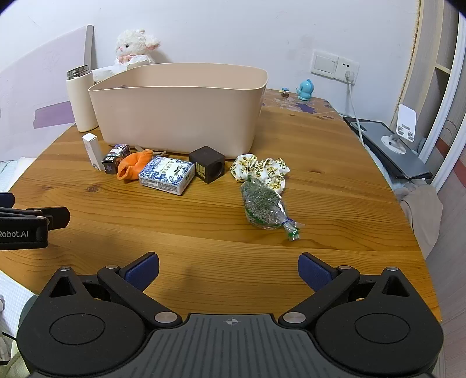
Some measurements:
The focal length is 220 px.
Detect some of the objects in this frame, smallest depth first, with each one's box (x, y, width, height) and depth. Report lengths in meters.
1. green plastic-wrapped bundle: [240, 176, 59, 65], 0.241 m
2. small white box: [82, 133, 23, 38], 0.268 m
3. beige plastic bin: [89, 63, 179, 95], 0.269 m
4. blue white patterned box: [139, 156, 56, 39], 0.272 m
5. small black box: [189, 146, 36, 38], 0.278 m
6. orange cloth: [117, 149, 36, 31], 0.280 m
7. black cube box: [102, 144, 29, 30], 0.289 m
8. white patterned scrunchie: [230, 154, 60, 40], 0.293 m
9. white bottle: [66, 65, 32, 67], 0.323 m
10. white plush toy: [115, 29, 45, 35], 0.481 m
11. blue toy figurine: [296, 79, 18, 22], 0.587 m

